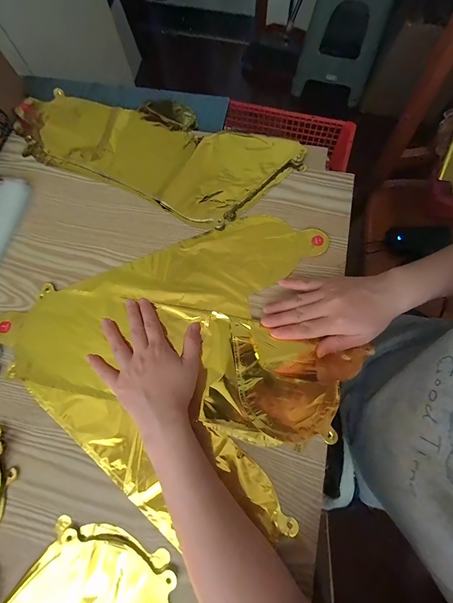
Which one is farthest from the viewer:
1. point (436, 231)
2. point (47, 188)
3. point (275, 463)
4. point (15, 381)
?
point (436, 231)

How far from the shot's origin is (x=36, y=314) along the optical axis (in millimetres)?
337

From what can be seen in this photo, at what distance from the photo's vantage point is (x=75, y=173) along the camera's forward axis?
0.403m

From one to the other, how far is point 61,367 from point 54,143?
35.3cm

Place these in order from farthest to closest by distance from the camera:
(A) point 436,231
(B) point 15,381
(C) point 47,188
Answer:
1. (A) point 436,231
2. (C) point 47,188
3. (B) point 15,381

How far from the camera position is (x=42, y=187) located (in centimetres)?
39.7

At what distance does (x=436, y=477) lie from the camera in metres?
0.206

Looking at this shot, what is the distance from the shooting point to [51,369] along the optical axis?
0.315 metres

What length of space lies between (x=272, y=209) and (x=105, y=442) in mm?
359

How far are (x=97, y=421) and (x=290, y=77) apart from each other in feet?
6.492

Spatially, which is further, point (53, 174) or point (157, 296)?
point (53, 174)

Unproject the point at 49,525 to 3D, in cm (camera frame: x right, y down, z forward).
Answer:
(-18.2, 23.1, 27.0)

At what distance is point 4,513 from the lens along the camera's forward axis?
0.276m

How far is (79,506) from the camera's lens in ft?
0.899

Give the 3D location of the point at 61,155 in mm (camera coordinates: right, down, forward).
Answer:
(-261, -231, 413)

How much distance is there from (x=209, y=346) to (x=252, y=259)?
127mm

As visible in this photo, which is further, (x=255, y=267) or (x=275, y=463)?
(x=255, y=267)

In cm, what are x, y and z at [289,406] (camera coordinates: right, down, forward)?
(7.1, 11.9, 29.5)

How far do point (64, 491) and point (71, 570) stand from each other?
6.8 centimetres

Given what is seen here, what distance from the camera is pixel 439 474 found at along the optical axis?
0.206 metres

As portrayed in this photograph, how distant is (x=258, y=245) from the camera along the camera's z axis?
0.353m

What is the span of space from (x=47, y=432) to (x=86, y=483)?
0.235 feet

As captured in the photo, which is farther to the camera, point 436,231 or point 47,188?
point 436,231
